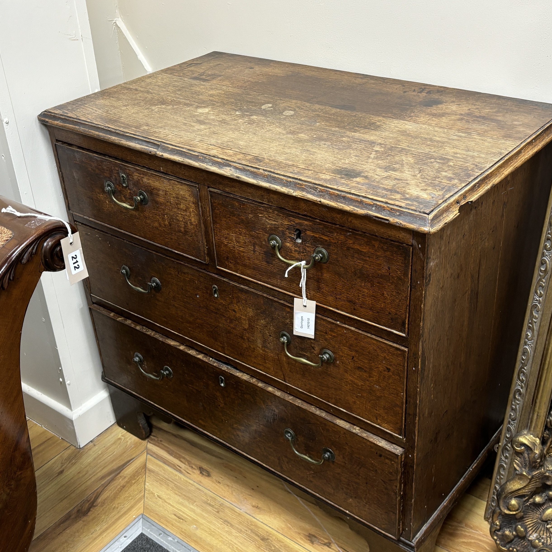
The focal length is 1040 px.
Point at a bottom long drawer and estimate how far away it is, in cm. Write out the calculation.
Location: (257, 420)
Endpoints: (97, 333), (399, 498)
Apparent size = √((399 − 97)² + (498 − 333)²) = 344 px
True size ≈ 68.0 cm
Distance from the camera = focal length × true size ÷ apparent size = 1040 × 68.0 ÷ 344 = 205.6 cm
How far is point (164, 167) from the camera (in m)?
1.86
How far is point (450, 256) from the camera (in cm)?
168.3
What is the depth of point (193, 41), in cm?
238.9
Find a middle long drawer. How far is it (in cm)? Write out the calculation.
Location: (251, 329)
Endpoints: (83, 250), (404, 397)
Apparent size = √((404 − 83)² + (397 − 250)²) = 353 px
True size ≈ 65.6 cm
Distance from the camera = focal length × true size ÷ apparent size = 1040 × 65.6 ÷ 353 = 193.3 cm
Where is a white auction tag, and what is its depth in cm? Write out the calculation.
Location: (74, 259)
Endpoints: (72, 234), (77, 282)
Apparent size = √((77 − 72)² + (282 − 234)²) = 48 px
True size ≈ 8.5 cm
Distance from the camera = focal length × true size ÷ apparent size = 1040 × 8.5 ÷ 48 = 184.2 cm
